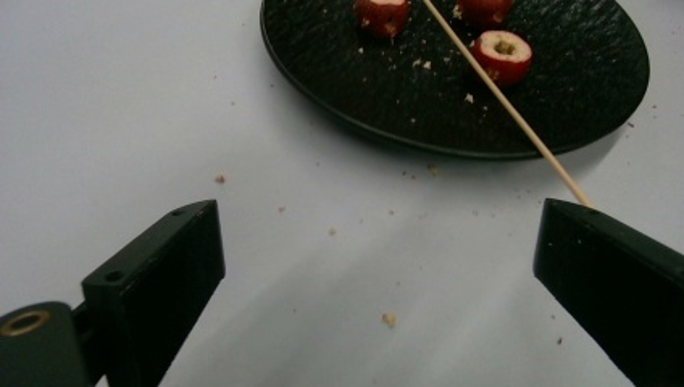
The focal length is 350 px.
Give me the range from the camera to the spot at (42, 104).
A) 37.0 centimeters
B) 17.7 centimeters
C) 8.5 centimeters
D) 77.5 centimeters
B) 17.7 centimeters

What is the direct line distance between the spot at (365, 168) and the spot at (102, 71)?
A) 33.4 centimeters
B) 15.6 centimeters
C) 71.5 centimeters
B) 15.6 centimeters

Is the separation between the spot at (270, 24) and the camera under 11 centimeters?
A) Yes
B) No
B) No

